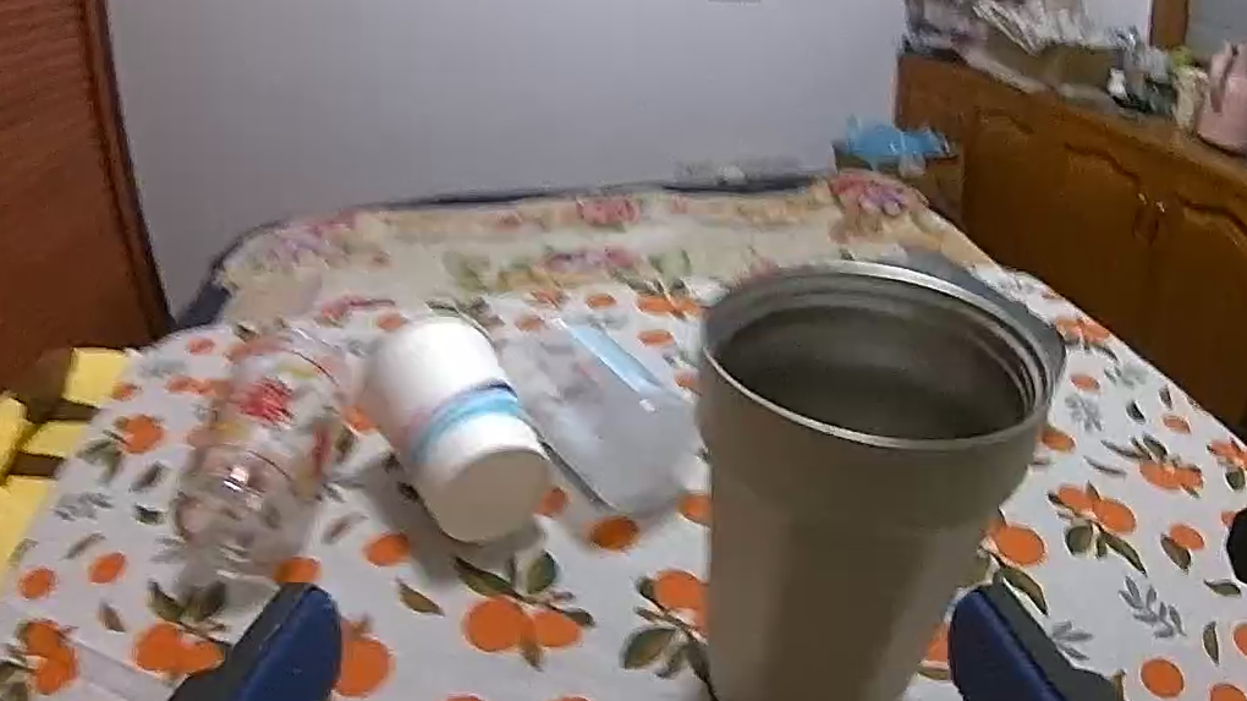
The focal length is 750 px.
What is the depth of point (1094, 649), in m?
0.25
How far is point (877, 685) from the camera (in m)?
0.20
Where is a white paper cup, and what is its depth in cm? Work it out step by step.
Position in the image: (440, 395)
Opposite edges: (401, 464), (513, 392)
Size in pixels = √((513 - 401)² + (464 - 392)²) = 133 px
Real size ≈ 5.5 cm
Distance from the camera = focal length × real size / size in pixels = 750 × 5.5 / 133 = 31.0 cm
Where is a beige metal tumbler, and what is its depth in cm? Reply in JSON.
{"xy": [874, 406], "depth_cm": 21.7}
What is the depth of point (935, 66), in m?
2.06
